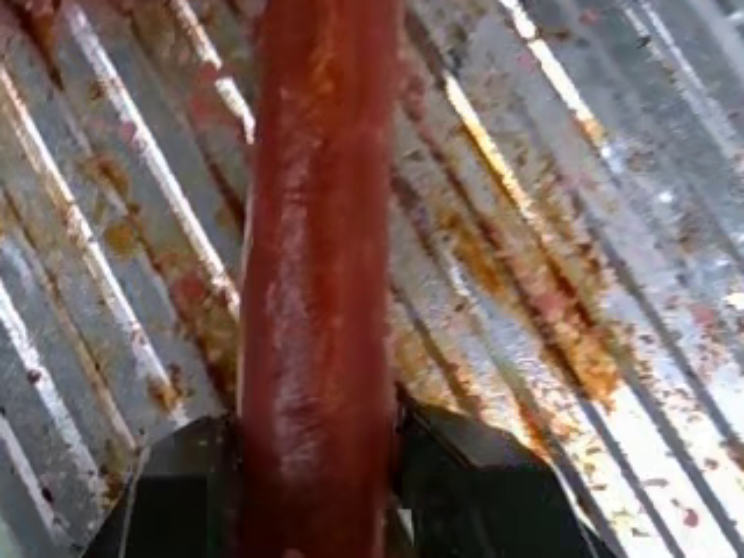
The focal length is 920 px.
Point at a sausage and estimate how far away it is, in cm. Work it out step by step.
Location: (315, 349)
Edges: (240, 367), (389, 371)
Span in the image = √((389 - 240)² + (371 - 367)²) = 149 px
Physical span ≈ 1.6 cm
Depth = focal length · physical span / span in the image = 920 · 1.6 / 149 = 9.9 cm
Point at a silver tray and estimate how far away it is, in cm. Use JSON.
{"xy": [707, 222], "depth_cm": 11.9}
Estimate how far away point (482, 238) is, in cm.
11.9
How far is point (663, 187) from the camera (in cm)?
12.0
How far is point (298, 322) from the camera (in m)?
0.095
